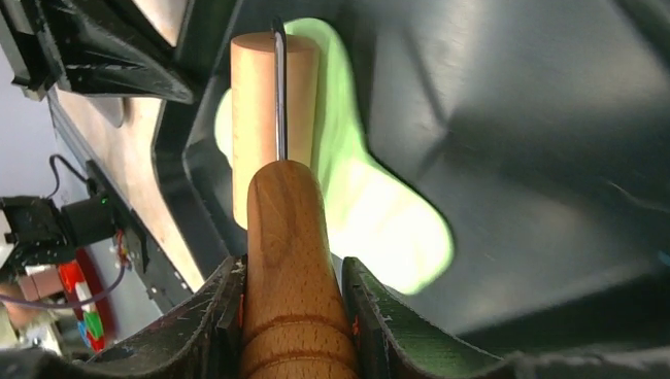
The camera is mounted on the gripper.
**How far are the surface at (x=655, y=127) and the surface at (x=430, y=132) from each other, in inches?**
Estimated: 3.0 in.

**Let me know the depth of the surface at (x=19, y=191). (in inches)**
32.3 in from the camera.

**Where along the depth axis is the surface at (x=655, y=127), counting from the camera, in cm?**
About 12.8 cm.

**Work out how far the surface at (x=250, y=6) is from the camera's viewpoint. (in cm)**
It's roughly 25.0 cm from the lens.

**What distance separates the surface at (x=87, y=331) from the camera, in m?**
Around 0.964 m.

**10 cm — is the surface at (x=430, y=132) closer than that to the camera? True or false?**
False

